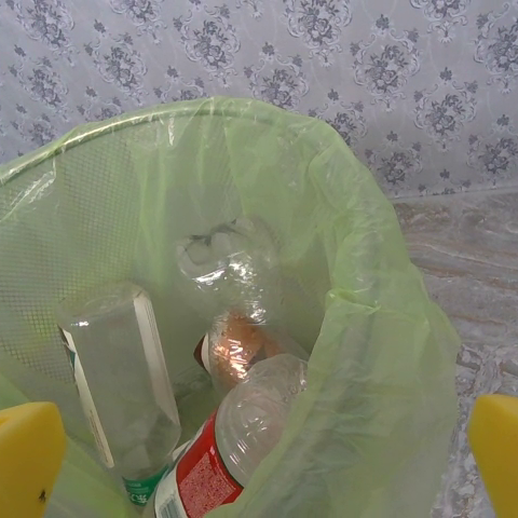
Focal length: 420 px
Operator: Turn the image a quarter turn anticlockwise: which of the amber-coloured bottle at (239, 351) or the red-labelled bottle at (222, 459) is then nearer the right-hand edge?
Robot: the red-labelled bottle
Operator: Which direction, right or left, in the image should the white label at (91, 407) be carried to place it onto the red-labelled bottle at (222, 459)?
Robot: right
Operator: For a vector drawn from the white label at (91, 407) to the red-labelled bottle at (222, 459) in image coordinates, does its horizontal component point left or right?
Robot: right
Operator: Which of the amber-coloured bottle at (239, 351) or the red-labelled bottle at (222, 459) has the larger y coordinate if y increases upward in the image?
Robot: the amber-coloured bottle
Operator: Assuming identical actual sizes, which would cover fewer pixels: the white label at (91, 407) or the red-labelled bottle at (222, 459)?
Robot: the white label
